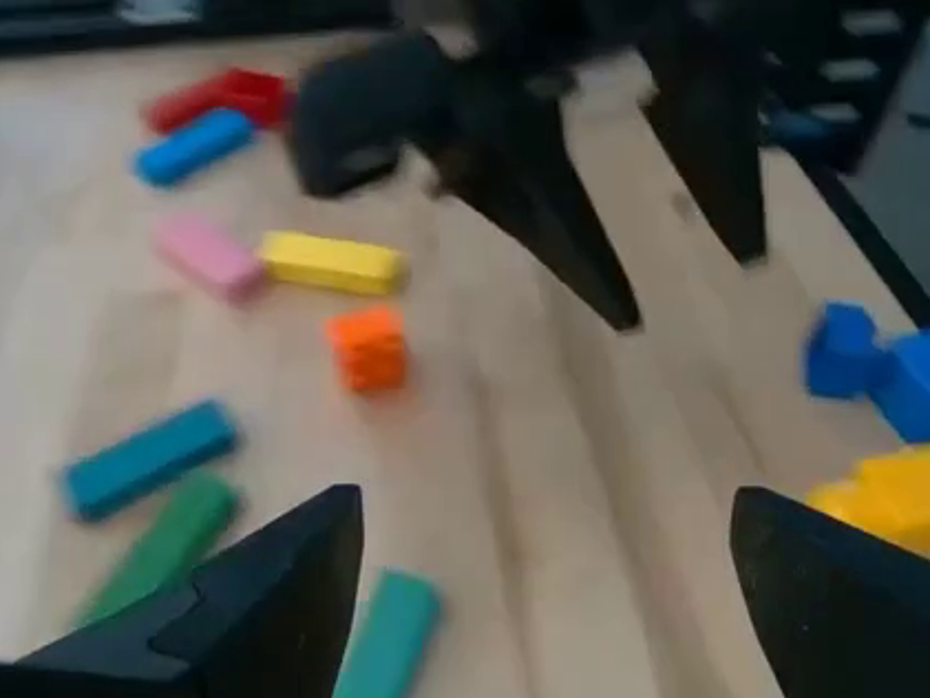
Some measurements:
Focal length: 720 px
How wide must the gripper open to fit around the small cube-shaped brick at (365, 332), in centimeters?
I'd say 3.1 centimeters.
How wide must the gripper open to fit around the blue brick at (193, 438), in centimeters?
I'd say 2.5 centimeters.
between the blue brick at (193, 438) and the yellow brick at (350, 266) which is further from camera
The yellow brick is the farther one.
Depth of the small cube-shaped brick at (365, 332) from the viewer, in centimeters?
Approximately 32.2 centimeters.
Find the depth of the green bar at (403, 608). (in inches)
I'd estimate 10.3 inches.
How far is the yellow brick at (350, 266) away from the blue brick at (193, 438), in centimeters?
Somewhere around 12.3 centimeters.
